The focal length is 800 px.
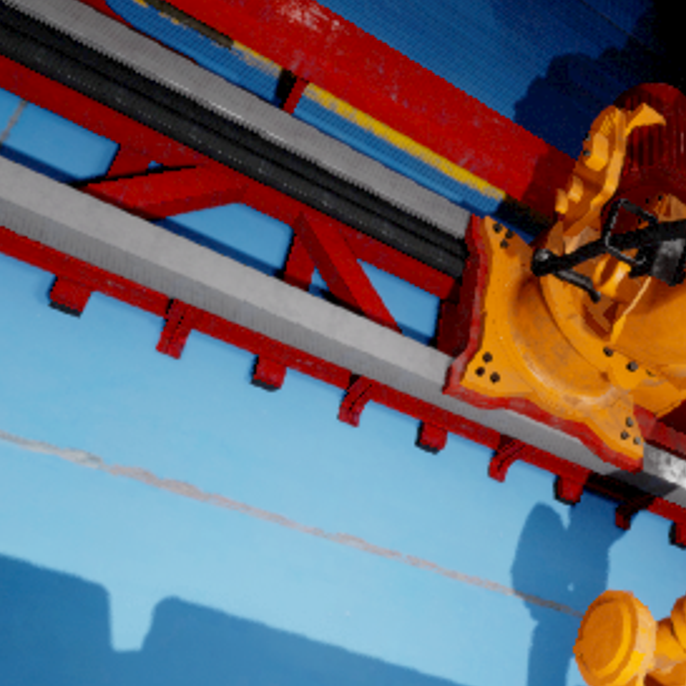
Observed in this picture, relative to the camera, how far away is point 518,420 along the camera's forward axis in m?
2.81

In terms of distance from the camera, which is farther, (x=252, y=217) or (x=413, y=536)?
(x=252, y=217)

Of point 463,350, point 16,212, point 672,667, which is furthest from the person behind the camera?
point 463,350

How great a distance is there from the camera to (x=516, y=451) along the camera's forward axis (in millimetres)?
3028

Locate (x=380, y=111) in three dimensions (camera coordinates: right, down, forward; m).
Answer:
(0.16, -0.82, 3.00)

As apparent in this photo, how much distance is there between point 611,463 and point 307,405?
1.14 metres

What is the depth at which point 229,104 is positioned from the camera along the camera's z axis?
9.60 feet

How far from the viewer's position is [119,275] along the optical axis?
277cm

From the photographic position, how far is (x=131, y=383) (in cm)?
271

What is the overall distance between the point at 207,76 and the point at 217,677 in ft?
6.40

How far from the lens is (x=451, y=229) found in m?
3.11

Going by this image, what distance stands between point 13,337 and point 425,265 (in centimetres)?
145

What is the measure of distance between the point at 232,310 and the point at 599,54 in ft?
11.5

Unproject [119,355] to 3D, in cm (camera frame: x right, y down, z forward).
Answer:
(-68, 6, 274)

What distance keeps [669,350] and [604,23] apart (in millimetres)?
3883

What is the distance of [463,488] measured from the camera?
302cm

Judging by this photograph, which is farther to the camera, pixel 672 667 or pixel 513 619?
pixel 513 619

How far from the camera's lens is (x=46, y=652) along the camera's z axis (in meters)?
2.23

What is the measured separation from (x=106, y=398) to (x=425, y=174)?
6.05ft

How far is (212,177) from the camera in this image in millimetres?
3027

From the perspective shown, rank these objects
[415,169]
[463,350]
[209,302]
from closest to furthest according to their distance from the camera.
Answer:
[209,302], [463,350], [415,169]

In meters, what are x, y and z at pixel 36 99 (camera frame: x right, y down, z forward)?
(-0.97, -0.78, 2.98)

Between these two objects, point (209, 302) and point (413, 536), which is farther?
point (413, 536)
